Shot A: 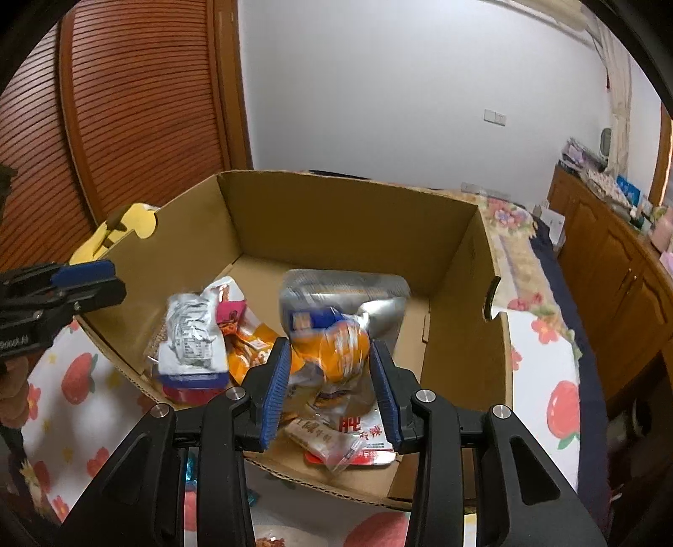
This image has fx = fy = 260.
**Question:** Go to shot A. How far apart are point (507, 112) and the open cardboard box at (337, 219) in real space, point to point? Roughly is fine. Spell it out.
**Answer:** one hundred ninety-two centimetres

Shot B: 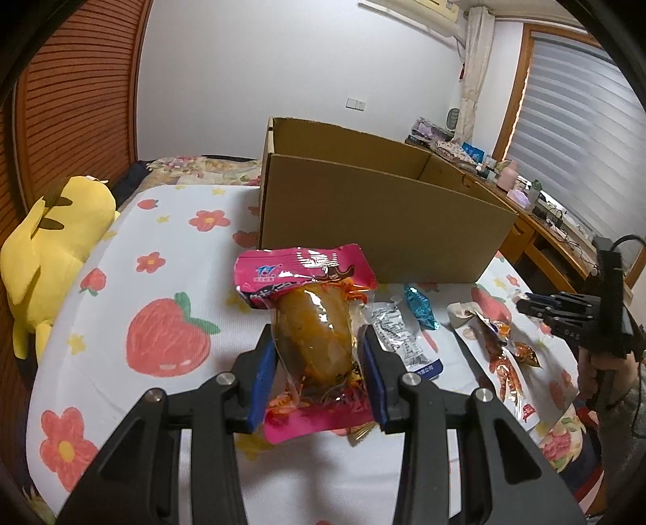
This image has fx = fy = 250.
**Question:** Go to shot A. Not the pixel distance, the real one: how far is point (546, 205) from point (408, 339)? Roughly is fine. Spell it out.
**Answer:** two hundred thirteen centimetres

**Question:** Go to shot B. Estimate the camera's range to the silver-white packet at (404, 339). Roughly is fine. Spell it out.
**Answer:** nineteen centimetres

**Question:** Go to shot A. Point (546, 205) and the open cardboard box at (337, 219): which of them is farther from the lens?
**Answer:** point (546, 205)

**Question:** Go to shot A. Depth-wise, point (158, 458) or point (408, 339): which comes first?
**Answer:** point (158, 458)

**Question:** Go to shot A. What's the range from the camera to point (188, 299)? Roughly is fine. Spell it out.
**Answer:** twenty-one centimetres

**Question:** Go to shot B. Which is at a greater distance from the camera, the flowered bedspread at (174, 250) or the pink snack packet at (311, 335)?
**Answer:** the flowered bedspread

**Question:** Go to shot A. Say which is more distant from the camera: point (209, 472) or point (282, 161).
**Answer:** point (282, 161)

